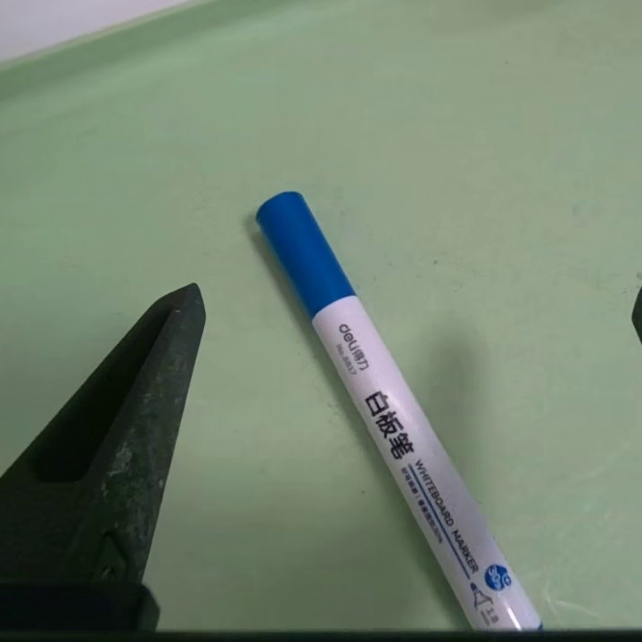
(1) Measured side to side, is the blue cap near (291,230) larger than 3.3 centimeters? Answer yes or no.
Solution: no
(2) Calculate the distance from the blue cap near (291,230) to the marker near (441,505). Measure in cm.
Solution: 8.7 centimeters
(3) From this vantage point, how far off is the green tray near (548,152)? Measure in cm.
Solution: 20.1 centimeters
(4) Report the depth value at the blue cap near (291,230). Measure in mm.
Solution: 169 millimeters
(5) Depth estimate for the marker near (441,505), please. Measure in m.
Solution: 0.147 meters
